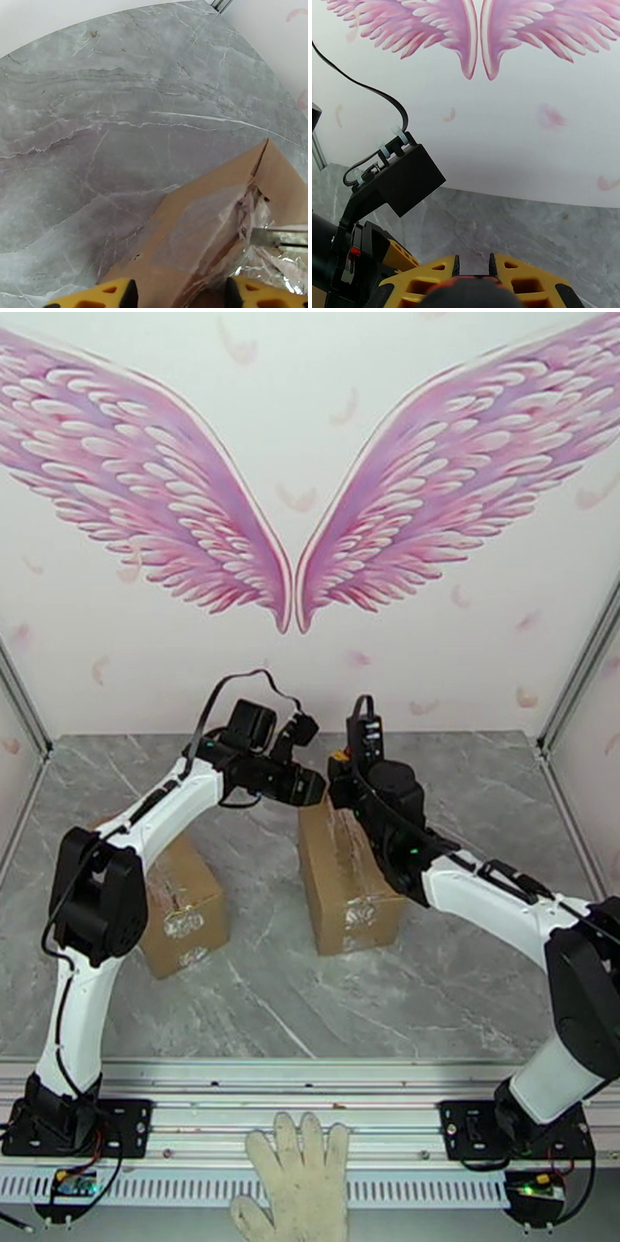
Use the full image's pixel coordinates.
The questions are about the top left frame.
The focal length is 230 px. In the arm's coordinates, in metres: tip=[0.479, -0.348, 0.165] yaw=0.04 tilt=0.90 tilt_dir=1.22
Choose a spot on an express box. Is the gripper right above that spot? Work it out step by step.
Express box: pixel (199, 236)
Going straight down, the gripper lands at: (188, 286)
Gap right in the image ≈ 0.008 m
Gap up in the image ≈ 0.023 m
Image right, in the arm's axes = (cos(yaw), sin(yaw)) = (cos(0.04), sin(0.04)) = (0.999, 0.040)
Image up, in the arm's axes = (-sin(yaw), cos(yaw)) = (-0.040, 0.999)
Move = gap right × image right + gap up × image up = 0.008 × (0.999, 0.040) + 0.023 × (-0.040, 0.999) = (0.007, 0.023) m
New position = tip + move = (0.479, -0.348) + (0.007, 0.023) = (0.486, -0.325) m
Length of the move = √(0.007² + 0.023²) = 0.024 m
Lined up (within 0.02 m)? 0.024 ≥ 0.02, so no
